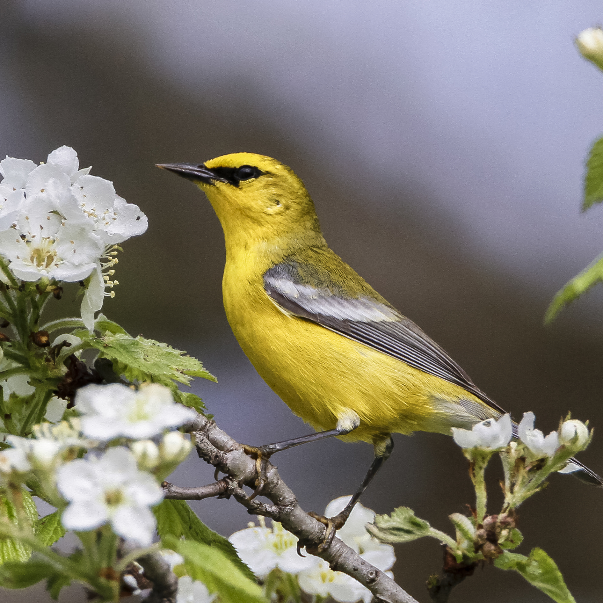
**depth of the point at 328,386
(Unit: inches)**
10.0 inches.

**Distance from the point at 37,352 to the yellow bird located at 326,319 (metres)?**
0.095 metres.

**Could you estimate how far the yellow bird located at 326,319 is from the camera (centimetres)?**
26.4 centimetres.

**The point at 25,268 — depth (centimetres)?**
18.2 centimetres.

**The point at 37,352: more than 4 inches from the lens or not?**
Yes.

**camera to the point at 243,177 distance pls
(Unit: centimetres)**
28.5 centimetres.

